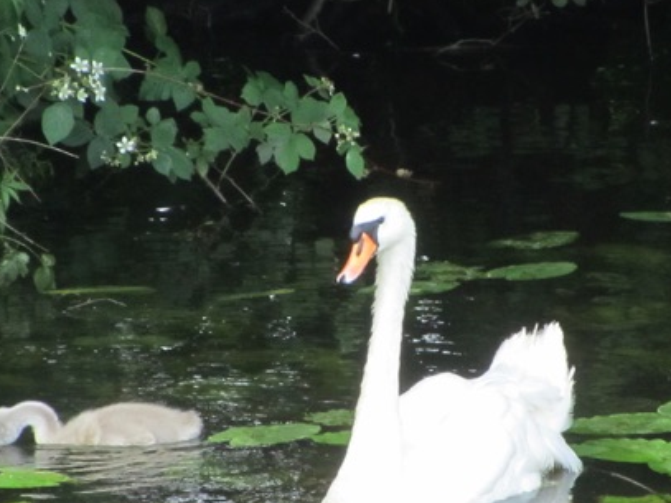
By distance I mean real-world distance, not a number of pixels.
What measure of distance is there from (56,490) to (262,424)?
4.43 feet

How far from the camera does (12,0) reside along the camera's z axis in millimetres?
18559

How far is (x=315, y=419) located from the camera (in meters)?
15.5

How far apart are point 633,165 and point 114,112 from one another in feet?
23.2

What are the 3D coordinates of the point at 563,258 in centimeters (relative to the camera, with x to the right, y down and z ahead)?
(105, 3, 2074)

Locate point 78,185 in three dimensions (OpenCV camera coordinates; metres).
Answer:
(-1.46, -0.37, 25.55)

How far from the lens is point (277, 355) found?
17313mm

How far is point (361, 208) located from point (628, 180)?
11.2 metres

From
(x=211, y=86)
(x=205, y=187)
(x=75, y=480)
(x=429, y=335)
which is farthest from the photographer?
(x=211, y=86)

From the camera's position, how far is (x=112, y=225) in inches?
911

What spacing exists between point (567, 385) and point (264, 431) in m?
1.09

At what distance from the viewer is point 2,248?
20738mm

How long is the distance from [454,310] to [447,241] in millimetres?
2925

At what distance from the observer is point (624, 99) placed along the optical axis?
3145cm

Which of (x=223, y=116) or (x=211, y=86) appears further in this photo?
(x=211, y=86)

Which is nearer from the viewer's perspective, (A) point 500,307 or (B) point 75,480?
(B) point 75,480

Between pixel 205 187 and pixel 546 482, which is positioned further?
pixel 205 187

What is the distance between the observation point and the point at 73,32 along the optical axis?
791 inches

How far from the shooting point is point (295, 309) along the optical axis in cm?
1899

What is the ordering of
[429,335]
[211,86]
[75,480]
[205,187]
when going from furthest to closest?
[211,86]
[205,187]
[429,335]
[75,480]

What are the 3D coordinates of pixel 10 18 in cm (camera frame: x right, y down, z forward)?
(-137, -98, 1893)

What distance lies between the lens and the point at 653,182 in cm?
2482

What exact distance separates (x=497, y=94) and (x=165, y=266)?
38.8 ft
